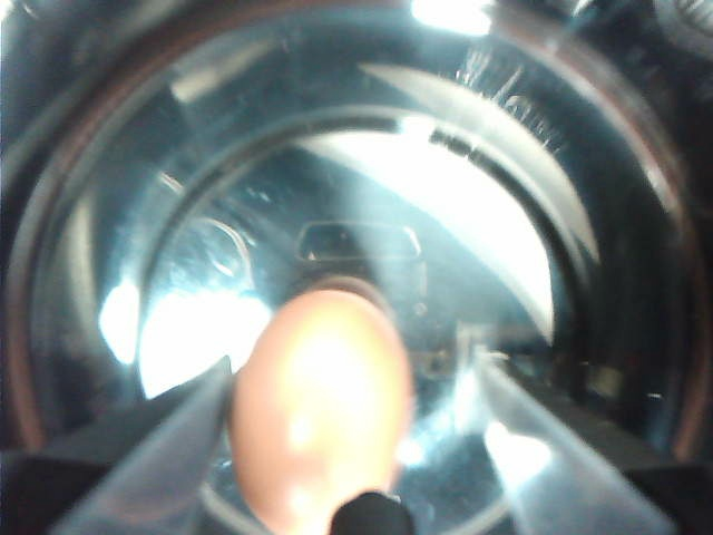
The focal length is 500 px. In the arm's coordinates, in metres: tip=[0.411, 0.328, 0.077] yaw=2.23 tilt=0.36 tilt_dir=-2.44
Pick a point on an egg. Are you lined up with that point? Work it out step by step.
Egg: pixel (321, 408)
Going straight down, the gripper lands at: (365, 362)
Offset right in the image ≈ -0.008 m
Offset up in the image ≈ -0.002 m
Image right, in the arm's axes = (cos(yaw), sin(yaw)) = (cos(2.23), sin(2.23)) = (-0.612, 0.790)
Image up, in the arm's axes = (-sin(yaw), cos(yaw)) = (-0.790, -0.612)
Move = offset right × image right + offset up × image up = -0.008 × (-0.612, 0.790) + (-0.002) × (-0.790, -0.612) = (0.006, -0.005) m
New position = tip + move = (0.411, 0.328) + (0.006, -0.005) = (0.417, 0.323) m
Distance to move = √(0.006² + (-0.005)²) = 0.008 m
Lined up (within 0.02 m)? 0.008 < 0.02, so yes
